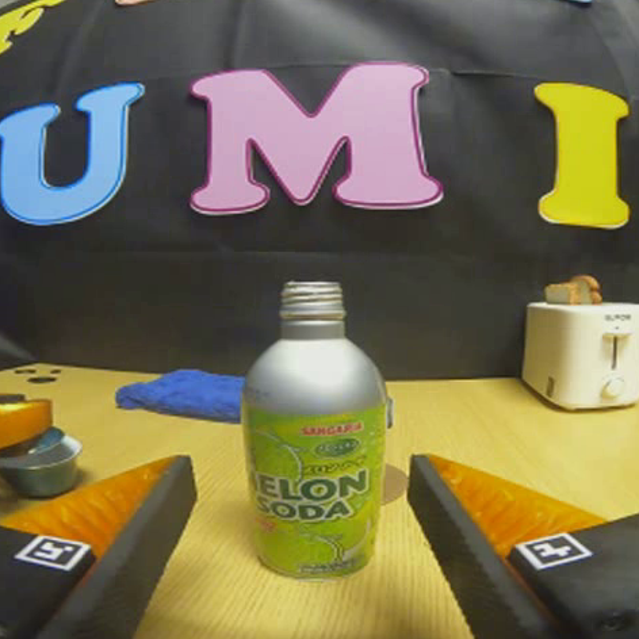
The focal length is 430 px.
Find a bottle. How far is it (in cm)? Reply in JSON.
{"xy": [314, 405], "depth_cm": 17.9}
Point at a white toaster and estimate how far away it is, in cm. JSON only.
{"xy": [585, 351], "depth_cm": 48.3}
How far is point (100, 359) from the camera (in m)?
0.699
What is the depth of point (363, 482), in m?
0.191
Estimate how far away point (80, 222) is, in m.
0.643
